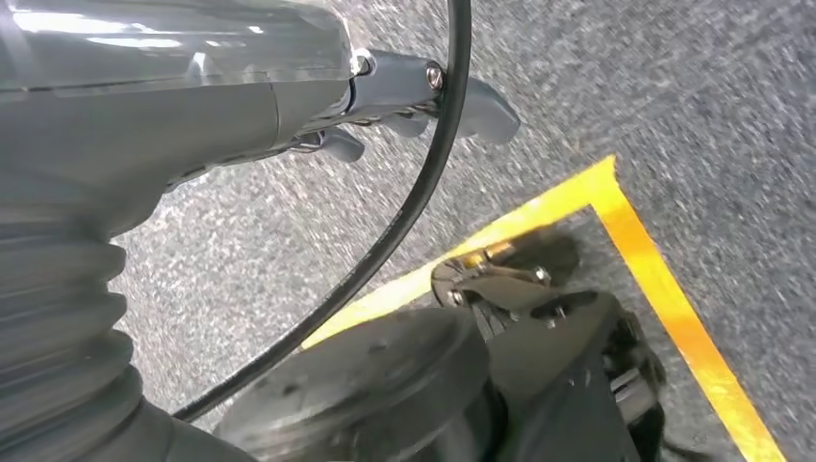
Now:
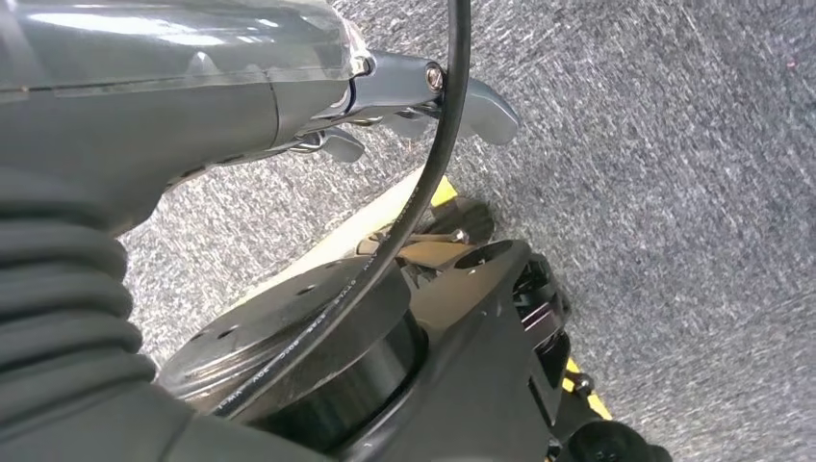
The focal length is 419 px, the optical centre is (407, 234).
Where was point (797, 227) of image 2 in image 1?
out of view
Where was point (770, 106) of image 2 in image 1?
out of view
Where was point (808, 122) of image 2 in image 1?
out of view
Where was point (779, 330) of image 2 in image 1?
out of view
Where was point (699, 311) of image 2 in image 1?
out of view
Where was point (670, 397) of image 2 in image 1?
out of view
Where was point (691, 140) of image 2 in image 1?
out of view
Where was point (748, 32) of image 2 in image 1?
out of view
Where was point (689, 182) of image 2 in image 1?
out of view
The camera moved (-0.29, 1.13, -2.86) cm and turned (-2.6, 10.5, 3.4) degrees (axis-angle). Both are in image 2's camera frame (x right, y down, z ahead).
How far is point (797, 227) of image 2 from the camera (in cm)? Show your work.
Match in image 1: out of view, so can't triangulate
Depth ≈ 62.7 cm
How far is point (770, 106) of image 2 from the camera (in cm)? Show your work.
Match in image 1: out of view, so can't triangulate
Depth ≈ 58.6 cm
